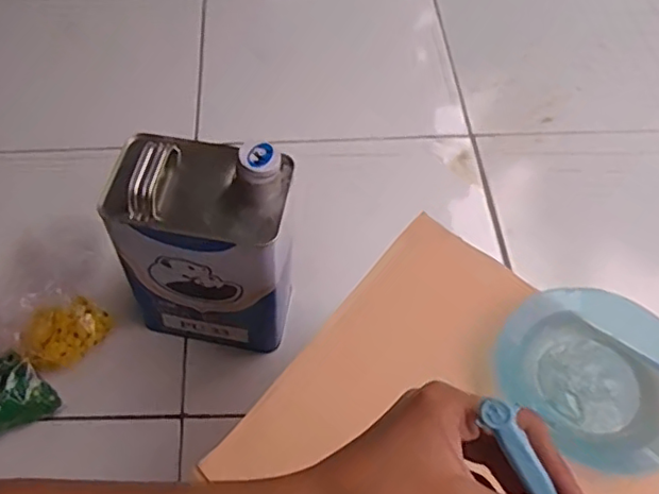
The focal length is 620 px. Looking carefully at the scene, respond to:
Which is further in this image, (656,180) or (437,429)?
(656,180)

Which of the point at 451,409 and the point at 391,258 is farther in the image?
the point at 391,258

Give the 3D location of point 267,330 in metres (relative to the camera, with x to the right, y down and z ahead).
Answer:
(-0.072, 0.093, 0.695)

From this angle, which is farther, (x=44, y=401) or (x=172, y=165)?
(x=44, y=401)

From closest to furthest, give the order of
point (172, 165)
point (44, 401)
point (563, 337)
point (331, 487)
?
1. point (331, 487)
2. point (563, 337)
3. point (172, 165)
4. point (44, 401)

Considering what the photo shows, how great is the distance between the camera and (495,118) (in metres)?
0.97

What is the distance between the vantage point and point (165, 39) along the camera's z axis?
47.25 inches

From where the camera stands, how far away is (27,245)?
71.9 cm

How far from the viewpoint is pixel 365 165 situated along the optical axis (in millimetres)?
929

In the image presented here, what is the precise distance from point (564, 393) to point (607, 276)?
0.47 metres

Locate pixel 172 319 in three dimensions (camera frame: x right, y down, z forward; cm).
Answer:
(-17.7, 8.0, 68.3)

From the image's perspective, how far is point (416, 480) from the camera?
0.871 ft

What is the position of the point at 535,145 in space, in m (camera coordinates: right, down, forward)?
(0.293, -0.150, 0.954)

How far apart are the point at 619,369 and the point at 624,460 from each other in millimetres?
62

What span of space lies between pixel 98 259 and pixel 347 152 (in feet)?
1.26

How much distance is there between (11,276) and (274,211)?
0.37 metres

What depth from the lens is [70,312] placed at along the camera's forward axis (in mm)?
689

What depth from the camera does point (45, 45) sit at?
1091mm

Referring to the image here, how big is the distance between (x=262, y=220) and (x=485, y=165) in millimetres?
477

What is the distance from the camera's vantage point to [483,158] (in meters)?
0.94

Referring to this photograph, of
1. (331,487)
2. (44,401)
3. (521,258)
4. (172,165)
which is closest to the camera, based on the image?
(331,487)

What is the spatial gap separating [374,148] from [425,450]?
0.69 metres

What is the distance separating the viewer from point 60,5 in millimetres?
1074
